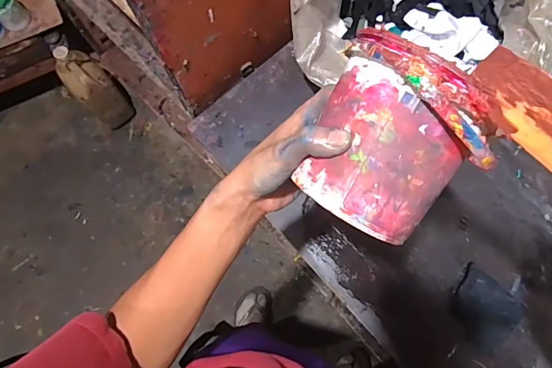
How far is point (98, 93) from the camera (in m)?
1.48
